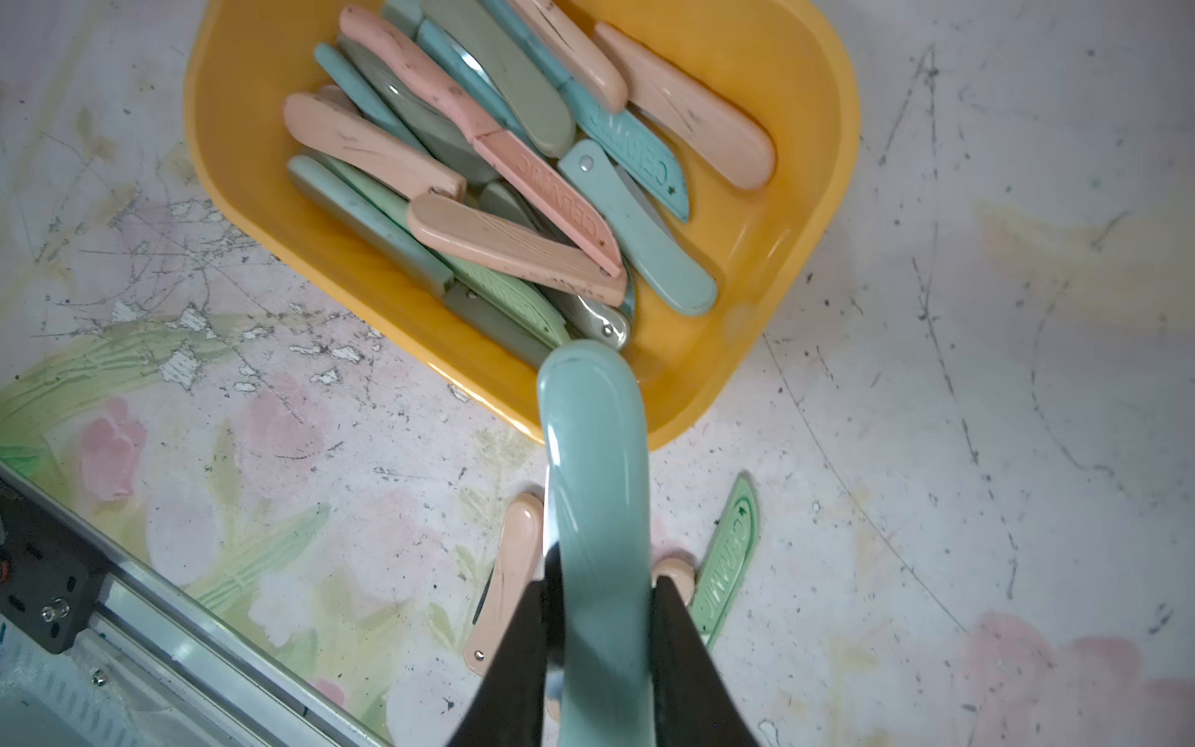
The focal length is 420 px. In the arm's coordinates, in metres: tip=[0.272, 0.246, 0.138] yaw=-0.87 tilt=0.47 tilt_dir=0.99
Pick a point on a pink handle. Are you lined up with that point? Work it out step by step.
Pink handle: at (445, 89)
Where the gripper would land: (594, 606)
Error right in the picture ≈ -0.084 m
Error up in the picture ≈ 0.167 m
Picture right, in the arm's axes = (cos(yaw), sin(yaw)) = (cos(-0.87), sin(-0.87)) = (0.645, -0.764)
Picture up, in the arm's axes = (-sin(yaw), cos(yaw)) = (0.764, 0.645)
Move = error right · picture right + error up · picture up = -0.084 · (0.645, -0.764) + 0.167 · (0.764, 0.645) = (0.073, 0.172) m
New position = tip + move = (0.272, 0.246) + (0.073, 0.172) = (0.345, 0.418) m
Length of the move = √(0.073² + 0.172²) = 0.187 m
Lined up (within 0.02 m)? 0.187 ≥ 0.02, so no
